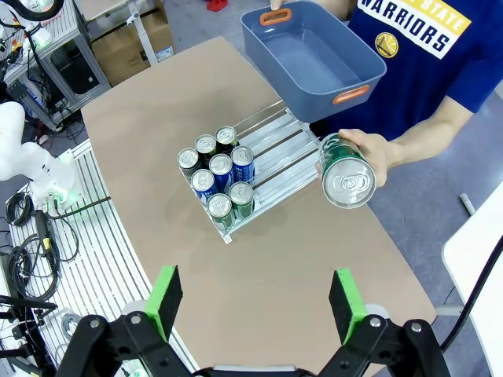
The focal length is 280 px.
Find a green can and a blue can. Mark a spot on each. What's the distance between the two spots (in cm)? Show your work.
Green can: pixel (241, 192), depth ≈ 59.8 cm
Blue can: pixel (241, 155), depth ≈ 63.0 cm
Difference across the image ≈ 8.3 cm
Depth difference = 63.0 − 59.8 = 3.2 cm
Straight-line distance = √(difference across the image² + depth difference²) = √(8.3² + 3.2²) = 8.9 cm
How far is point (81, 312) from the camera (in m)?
0.76
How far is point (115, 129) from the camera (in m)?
0.83
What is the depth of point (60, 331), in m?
0.72
